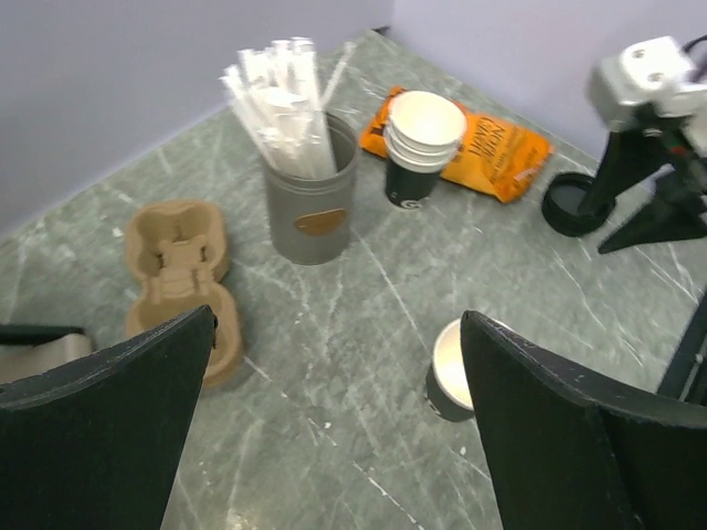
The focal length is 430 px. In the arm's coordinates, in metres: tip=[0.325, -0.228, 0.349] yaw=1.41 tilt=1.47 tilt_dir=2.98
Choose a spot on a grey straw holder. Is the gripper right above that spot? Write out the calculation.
Grey straw holder: pixel (307, 210)
Where the gripper would land: (321, 473)
Offset right in the picture ≈ -0.030 m
Offset up in the picture ≈ 0.234 m
Picture right, in the arm's axes = (cos(yaw), sin(yaw)) = (cos(1.41), sin(1.41)) = (0.160, 0.987)
Picture up, in the arm's axes = (-sin(yaw), cos(yaw)) = (-0.987, 0.160)
Move = offset right * picture right + offset up * picture up = -0.030 * (0.160, 0.987) + 0.234 * (-0.987, 0.160) = (-0.236, 0.008) m
Goal = tip + move = (0.325, -0.228) + (-0.236, 0.008) = (0.089, -0.220) m
Distance to move = sqrt((-0.236)^2 + 0.008^2) = 0.236 m
Lined up (within 0.02 m)? 0.236 >= 0.02, so no
